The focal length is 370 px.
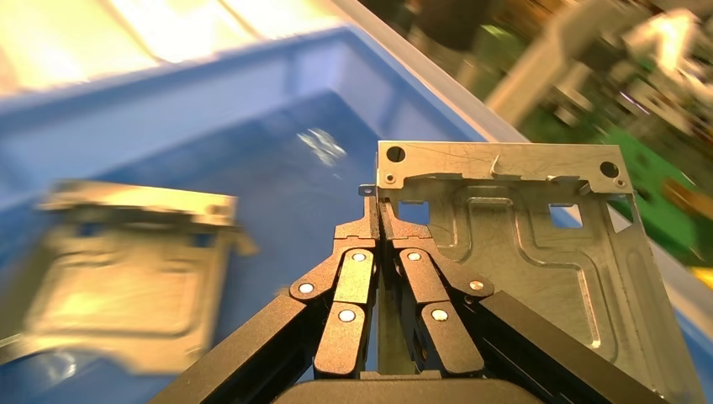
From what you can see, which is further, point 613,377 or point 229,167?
point 229,167

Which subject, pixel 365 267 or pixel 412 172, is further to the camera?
pixel 412 172

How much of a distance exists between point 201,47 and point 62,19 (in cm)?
13.2

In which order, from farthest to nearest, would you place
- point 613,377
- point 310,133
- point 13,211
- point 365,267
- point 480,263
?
point 310,133 > point 13,211 > point 480,263 > point 365,267 > point 613,377

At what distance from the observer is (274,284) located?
26.3 cm

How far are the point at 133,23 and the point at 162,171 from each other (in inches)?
8.14

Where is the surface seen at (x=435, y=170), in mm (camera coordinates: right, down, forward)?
(35, -16, 166)

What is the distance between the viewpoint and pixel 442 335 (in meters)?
0.08

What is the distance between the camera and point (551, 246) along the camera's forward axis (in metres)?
0.17

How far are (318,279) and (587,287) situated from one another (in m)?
0.12

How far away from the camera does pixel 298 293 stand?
0.328 feet

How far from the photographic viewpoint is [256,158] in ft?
1.06

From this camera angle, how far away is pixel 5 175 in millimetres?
240

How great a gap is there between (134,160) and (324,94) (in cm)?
19.0

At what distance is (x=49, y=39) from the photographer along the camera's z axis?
34.5 centimetres

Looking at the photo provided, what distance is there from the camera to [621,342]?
150 millimetres

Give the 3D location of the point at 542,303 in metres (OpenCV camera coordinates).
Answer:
(0.079, 0.042, 0.158)

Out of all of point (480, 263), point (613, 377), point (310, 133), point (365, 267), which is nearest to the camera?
point (613, 377)

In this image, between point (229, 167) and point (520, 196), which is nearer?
point (520, 196)

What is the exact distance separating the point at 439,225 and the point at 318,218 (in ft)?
0.49

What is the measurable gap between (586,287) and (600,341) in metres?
0.02

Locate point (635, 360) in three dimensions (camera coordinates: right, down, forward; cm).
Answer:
(11.2, 6.3, 14.7)

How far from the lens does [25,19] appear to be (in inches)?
13.93
